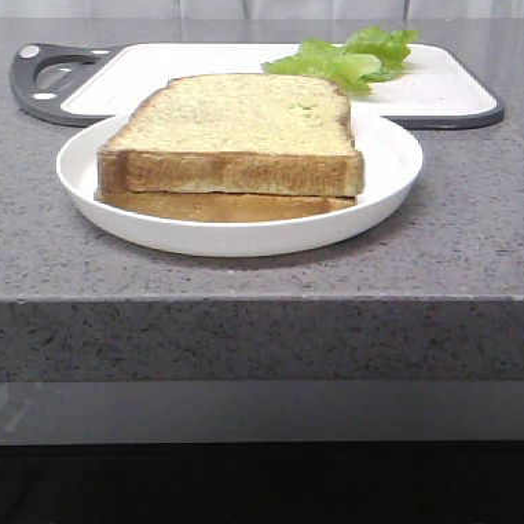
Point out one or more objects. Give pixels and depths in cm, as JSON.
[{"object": "green lettuce leaf", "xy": [378, 54], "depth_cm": 53.4}, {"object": "white round plate", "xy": [388, 156], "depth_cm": 37.5}]
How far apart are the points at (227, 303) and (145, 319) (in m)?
0.03
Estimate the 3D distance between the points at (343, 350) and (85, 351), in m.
0.10
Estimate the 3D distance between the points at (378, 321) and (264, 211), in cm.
6.9
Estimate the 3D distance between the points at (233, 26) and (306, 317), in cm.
64.9
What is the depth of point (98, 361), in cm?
27.0
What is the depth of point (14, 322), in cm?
26.3
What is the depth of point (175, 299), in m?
0.26
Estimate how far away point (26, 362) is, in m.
0.27
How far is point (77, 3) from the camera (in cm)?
84.4
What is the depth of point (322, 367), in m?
0.27
